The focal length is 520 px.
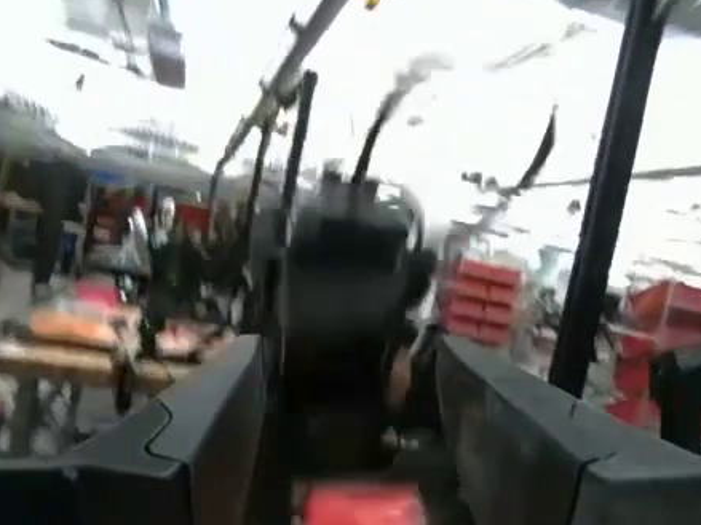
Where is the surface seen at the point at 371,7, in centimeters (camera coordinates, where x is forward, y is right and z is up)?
(344.1, 13.0, 168.3)

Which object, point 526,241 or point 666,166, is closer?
point 666,166

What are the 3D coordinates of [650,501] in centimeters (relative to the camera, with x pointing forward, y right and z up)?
(5.1, 2.9, -2.3)

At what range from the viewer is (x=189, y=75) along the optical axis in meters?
4.594

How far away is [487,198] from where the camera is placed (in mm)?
5213

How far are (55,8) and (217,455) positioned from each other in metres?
5.708

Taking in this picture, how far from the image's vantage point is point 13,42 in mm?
4578

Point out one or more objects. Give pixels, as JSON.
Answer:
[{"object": "red block", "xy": [366, 519]}]

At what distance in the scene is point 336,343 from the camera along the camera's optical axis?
0.664ft

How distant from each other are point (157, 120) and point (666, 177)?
14.351ft

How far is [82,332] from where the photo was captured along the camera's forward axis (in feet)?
5.517

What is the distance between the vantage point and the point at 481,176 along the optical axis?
5.167m

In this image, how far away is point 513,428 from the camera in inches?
2.98

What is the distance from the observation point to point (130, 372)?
1.514 m

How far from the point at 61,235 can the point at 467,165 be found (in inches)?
159.64

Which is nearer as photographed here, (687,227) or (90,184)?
(687,227)

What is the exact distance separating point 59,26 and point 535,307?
5311 mm
